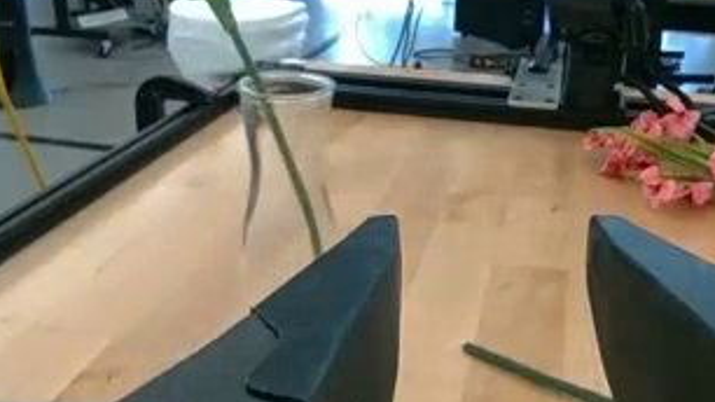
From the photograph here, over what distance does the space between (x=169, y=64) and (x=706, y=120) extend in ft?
14.144

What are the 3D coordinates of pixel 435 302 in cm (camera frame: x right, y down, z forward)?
(4.9, 6.1, 46.7)

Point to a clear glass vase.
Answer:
[288,162]

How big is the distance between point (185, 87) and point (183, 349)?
0.403 metres

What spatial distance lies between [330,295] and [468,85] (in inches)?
31.02

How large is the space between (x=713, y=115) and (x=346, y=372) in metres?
0.748

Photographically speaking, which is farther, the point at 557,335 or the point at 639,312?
the point at 557,335

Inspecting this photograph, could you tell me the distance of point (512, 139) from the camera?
73.2cm

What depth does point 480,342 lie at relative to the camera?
42.8 cm

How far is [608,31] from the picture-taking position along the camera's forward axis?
2.300ft

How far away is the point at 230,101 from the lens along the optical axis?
0.807 metres

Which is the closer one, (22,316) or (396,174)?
(22,316)

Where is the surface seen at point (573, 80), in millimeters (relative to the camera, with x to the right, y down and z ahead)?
(218, -121, 737)

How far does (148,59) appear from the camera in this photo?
4899mm

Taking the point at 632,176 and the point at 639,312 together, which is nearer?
the point at 639,312

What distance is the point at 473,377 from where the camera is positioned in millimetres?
400

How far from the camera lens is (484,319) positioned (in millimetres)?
450

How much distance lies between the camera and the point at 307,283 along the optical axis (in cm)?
8.4
